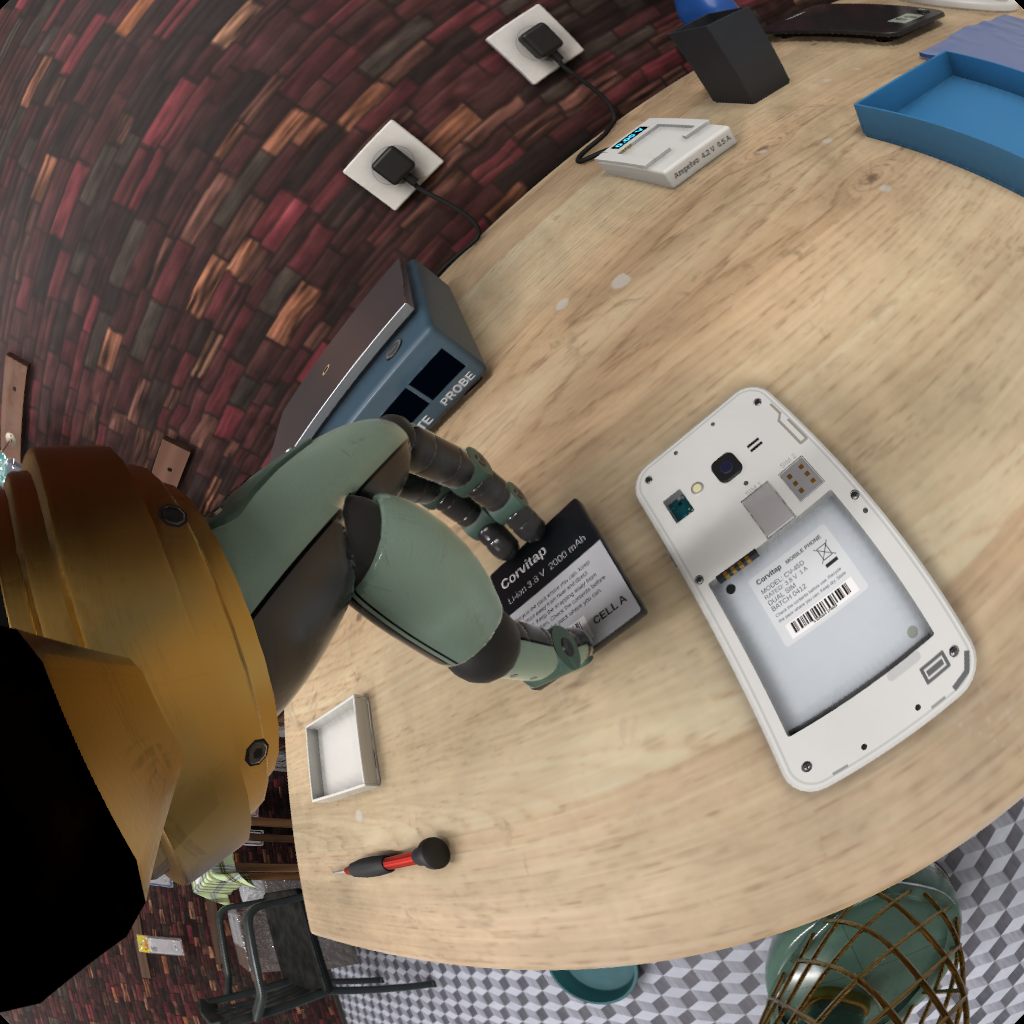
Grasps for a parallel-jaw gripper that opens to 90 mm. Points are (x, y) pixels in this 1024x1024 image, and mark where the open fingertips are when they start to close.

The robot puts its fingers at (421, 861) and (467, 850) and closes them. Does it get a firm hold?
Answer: Yes

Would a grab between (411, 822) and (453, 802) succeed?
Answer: No

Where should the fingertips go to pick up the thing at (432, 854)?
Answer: [[432, 823], [451, 879]]

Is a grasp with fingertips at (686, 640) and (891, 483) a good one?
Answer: Yes

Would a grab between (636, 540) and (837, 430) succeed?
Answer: Yes

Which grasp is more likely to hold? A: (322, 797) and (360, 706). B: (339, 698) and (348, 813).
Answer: B

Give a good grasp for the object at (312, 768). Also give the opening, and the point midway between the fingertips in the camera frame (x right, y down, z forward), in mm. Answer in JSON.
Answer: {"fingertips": [[337, 699], [350, 812]], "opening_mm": 82, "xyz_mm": [-114, 162, 244]}

